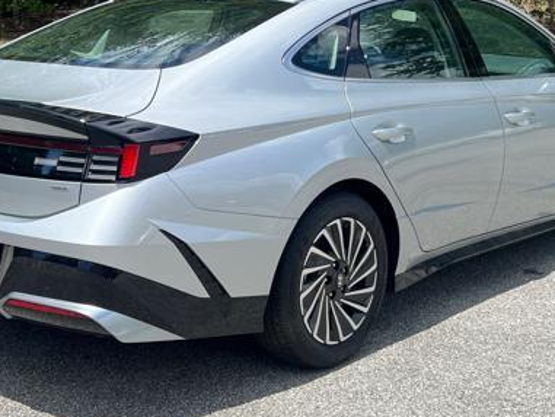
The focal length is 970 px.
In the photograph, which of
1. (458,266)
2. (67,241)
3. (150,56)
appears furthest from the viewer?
(458,266)

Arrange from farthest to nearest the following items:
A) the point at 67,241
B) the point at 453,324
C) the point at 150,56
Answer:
the point at 453,324 → the point at 150,56 → the point at 67,241

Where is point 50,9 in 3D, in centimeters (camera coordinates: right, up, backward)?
(-499, 436, -2110)

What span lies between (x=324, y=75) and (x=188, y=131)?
2.79 ft

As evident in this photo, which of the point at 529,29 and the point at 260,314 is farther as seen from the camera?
the point at 529,29

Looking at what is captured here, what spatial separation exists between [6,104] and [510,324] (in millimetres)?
2543

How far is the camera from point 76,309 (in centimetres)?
338

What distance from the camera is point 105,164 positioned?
337 cm

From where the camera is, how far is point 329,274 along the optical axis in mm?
4020

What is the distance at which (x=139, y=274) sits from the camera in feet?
11.1

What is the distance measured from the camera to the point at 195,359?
4.20 metres

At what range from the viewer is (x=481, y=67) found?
489 cm

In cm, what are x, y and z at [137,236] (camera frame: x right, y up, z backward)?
(-48, -10, -335)

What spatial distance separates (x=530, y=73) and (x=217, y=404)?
8.58ft

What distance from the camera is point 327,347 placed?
4.05 meters

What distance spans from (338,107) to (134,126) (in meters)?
1.01

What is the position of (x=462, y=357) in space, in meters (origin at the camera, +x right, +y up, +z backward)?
(0.79, -0.64, -4.25)

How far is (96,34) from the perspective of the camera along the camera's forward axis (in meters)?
4.41

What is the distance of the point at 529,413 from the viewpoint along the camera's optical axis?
3.74 metres

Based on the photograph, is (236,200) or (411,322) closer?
(236,200)

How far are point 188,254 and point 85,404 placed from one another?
2.52 feet

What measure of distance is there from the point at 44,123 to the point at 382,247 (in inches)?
62.8

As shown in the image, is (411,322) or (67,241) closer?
(67,241)
